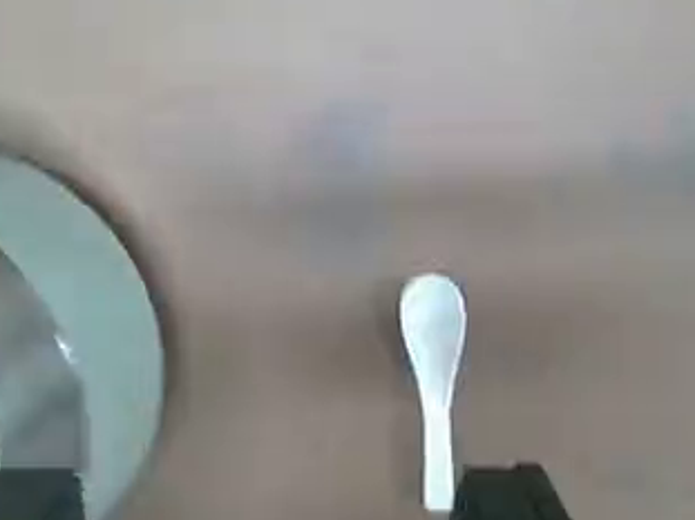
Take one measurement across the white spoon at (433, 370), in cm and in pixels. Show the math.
Physical size ≈ 14.0 cm
Opposite edges: (433, 275), (433, 509)
Size in pixels = 509 − 275 = 234 px
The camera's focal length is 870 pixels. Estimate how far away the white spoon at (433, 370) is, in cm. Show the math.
Depth = focal length × physical size / size in pixels = 870 × 14.0 / 234 = 52.1 cm
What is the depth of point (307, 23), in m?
0.48
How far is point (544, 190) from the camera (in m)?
0.48
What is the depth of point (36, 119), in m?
0.50
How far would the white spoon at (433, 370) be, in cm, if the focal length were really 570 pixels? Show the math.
Depth = focal length × physical size / size in pixels = 570 × 14.0 / 234 = 34.1 cm
